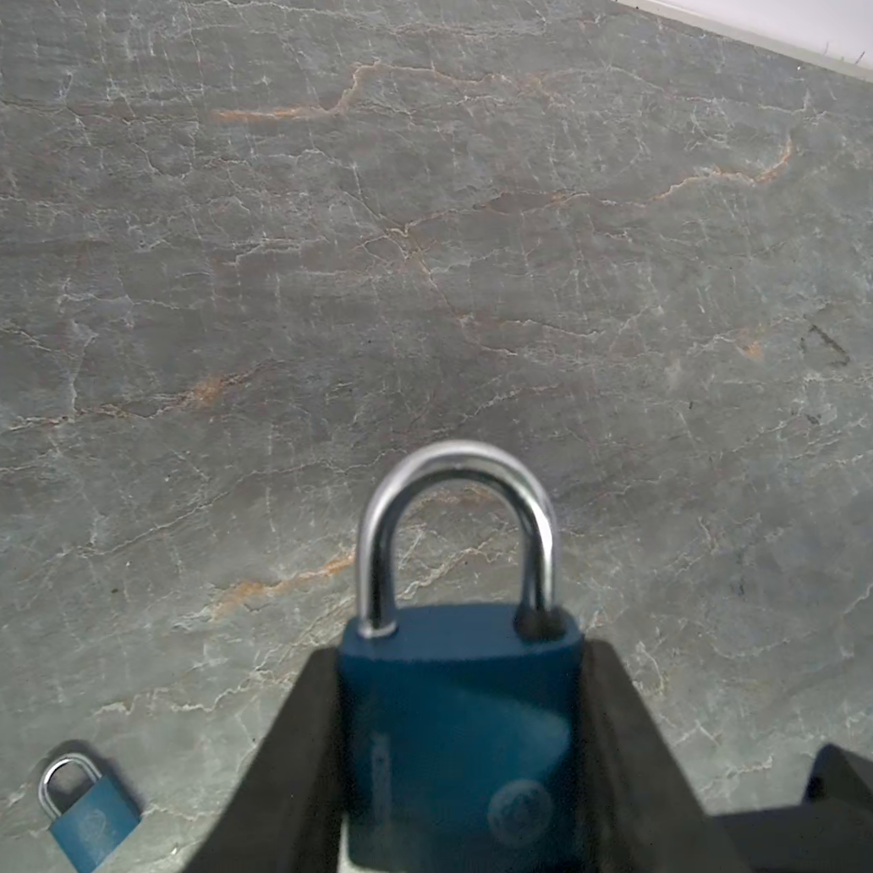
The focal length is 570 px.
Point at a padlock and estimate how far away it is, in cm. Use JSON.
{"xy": [457, 678], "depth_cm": 8.3}
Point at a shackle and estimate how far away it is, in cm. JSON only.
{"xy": [451, 459], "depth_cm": 8.8}
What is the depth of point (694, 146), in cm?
48.3
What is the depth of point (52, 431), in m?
0.281
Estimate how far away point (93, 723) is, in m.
0.252
